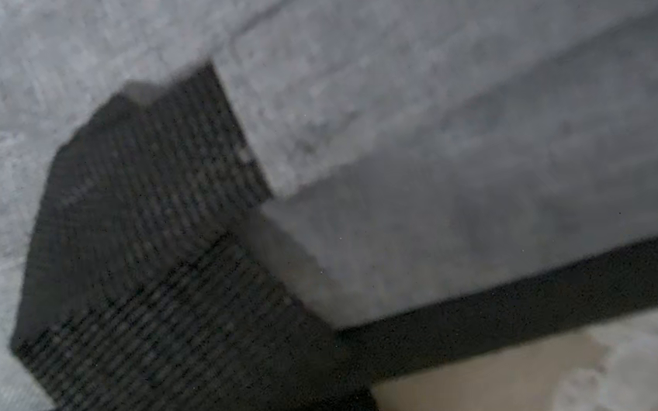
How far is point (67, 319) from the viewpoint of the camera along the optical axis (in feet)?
0.237

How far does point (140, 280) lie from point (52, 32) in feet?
0.125

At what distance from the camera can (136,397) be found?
79 mm

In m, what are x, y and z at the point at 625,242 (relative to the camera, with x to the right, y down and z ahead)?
(0.042, 0.005, 0.094)

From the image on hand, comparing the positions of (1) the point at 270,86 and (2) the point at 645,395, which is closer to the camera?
(1) the point at 270,86

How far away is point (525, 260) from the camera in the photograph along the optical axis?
0.309 feet

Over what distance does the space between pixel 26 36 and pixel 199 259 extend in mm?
42

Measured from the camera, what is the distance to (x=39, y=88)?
7.4 cm

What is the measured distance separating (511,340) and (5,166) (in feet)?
0.281

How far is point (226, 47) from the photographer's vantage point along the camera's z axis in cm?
7.3

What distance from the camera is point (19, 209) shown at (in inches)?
3.06

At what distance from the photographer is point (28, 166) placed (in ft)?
0.250

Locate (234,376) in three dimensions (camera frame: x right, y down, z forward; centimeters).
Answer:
(-1.5, 2.6, 8.3)

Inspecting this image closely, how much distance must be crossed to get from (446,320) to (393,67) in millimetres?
41

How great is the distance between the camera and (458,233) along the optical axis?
0.091 meters

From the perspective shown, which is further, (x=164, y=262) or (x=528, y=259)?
(x=528, y=259)

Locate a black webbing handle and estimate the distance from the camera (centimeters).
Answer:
[149,262], 7.3 centimeters
